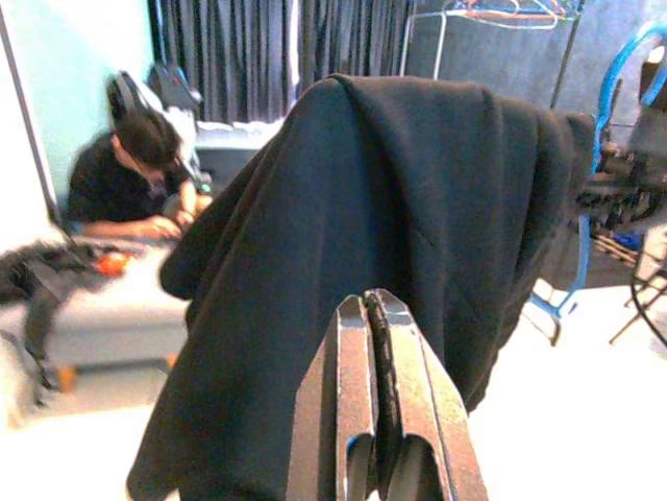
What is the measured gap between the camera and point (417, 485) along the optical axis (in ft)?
0.216

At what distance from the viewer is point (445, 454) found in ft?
0.206

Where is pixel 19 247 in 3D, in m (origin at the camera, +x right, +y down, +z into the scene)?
(-0.774, -0.002, 1.039)

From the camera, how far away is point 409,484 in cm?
6.7

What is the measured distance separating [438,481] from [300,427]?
24 millimetres

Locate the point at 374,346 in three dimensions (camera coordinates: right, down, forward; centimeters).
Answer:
(0.8, 1.9, 8.4)

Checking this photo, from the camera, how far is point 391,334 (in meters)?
0.083

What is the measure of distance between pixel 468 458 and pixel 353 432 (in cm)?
1.8

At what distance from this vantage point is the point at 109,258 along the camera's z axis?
46.71 inches

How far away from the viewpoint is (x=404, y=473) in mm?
67

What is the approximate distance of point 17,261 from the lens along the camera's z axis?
1007 millimetres

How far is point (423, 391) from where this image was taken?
0.072m

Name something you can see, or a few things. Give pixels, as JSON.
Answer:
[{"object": "garment", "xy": [417, 188]}]

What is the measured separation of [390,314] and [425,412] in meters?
0.024
